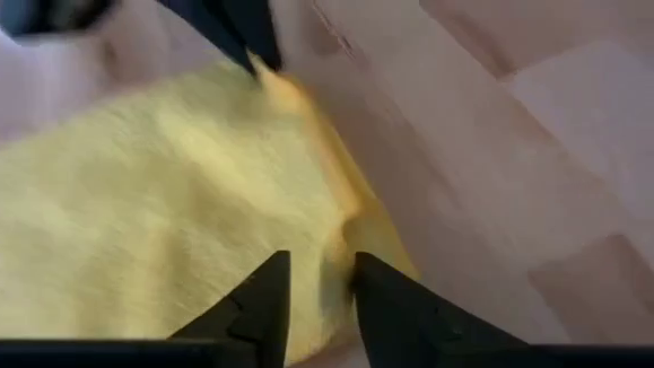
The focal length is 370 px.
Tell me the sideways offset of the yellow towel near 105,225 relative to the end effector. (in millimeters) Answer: Something like 91 mm to the left.
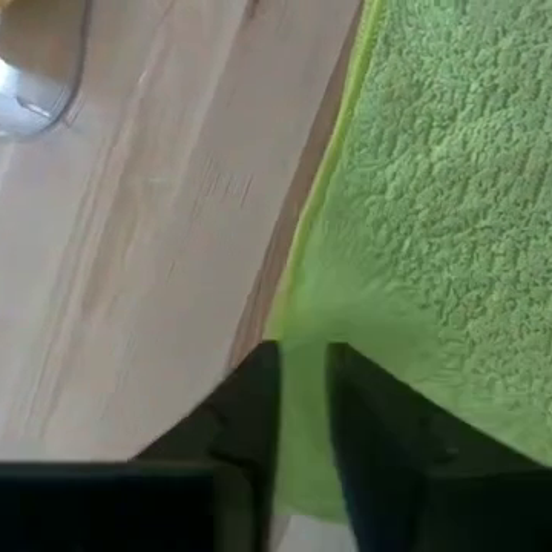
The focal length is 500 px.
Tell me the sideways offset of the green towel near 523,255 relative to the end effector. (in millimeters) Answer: Something like 59 mm to the right.
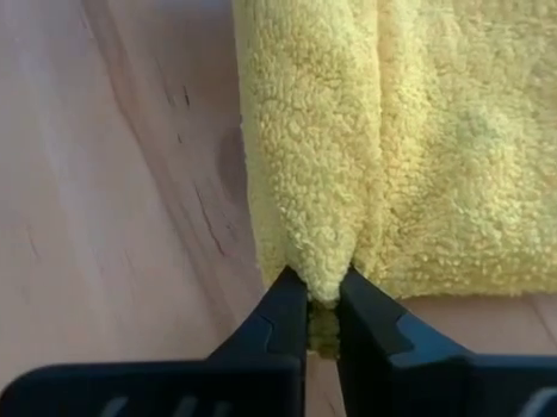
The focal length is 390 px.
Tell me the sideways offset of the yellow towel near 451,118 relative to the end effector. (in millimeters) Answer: Something like 44 mm to the right.
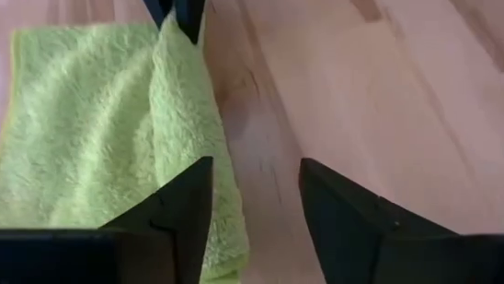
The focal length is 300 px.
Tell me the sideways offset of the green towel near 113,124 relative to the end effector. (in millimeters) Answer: Something like 81 mm to the left.
